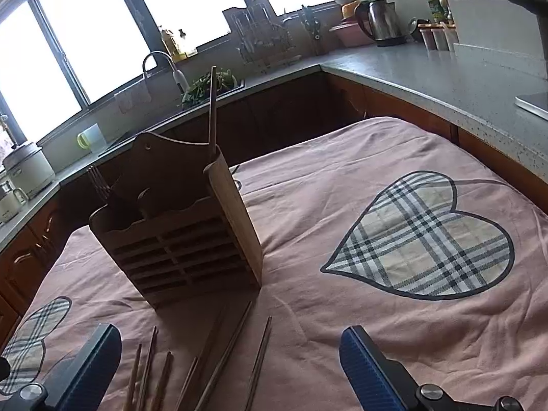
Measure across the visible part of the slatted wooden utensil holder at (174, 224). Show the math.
Real size ≈ 18.5 cm
Opposite edges: (145, 133), (192, 295)
Size in the image = √((192 - 145)² + (295 - 133)²) = 169 px
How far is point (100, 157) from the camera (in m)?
1.405
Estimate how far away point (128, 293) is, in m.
0.414
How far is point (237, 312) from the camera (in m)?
0.311
